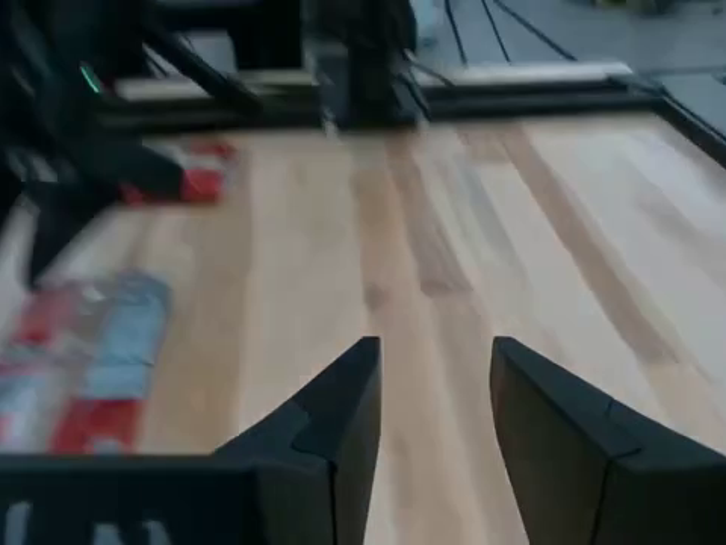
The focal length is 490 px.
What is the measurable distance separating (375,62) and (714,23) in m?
4.27

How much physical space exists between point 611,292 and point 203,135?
0.46m

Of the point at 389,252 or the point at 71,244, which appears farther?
the point at 389,252

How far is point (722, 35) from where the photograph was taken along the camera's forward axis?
10.876 feet

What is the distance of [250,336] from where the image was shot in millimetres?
348

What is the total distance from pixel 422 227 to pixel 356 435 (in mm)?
371

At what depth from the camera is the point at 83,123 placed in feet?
0.97

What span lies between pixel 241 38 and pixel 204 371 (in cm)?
72.0

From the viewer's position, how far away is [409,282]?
1.262 ft

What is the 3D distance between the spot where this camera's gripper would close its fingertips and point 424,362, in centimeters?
22.3

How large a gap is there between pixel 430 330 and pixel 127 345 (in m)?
0.20

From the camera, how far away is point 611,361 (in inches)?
12.66

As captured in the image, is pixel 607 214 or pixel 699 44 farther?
pixel 699 44

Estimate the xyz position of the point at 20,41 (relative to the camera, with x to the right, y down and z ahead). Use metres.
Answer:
(-0.185, -0.125, 0.275)

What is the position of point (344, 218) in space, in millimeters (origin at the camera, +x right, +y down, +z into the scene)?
(-16, -49, 448)

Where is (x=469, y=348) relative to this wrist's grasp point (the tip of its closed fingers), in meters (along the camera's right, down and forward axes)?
(0.057, 0.033, 0.226)

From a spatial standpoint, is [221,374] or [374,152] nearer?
[221,374]

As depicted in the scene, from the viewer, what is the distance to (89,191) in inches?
12.22

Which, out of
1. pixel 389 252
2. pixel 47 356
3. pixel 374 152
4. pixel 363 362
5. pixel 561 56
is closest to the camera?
pixel 363 362

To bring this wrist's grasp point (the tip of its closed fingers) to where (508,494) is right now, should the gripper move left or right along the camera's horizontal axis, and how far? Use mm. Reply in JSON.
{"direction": "right", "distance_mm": 62}

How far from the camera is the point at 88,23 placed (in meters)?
0.31

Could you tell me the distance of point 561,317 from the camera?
353 millimetres

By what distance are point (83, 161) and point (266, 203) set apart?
0.19 metres

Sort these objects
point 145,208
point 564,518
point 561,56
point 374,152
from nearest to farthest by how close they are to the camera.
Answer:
point 564,518, point 145,208, point 374,152, point 561,56

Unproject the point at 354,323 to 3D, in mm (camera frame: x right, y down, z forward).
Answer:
(-5, 37, 355)

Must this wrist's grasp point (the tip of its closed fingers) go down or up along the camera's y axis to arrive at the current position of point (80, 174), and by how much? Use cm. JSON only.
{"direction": "up", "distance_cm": 7.7}

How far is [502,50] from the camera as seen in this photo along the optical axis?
3.15 m
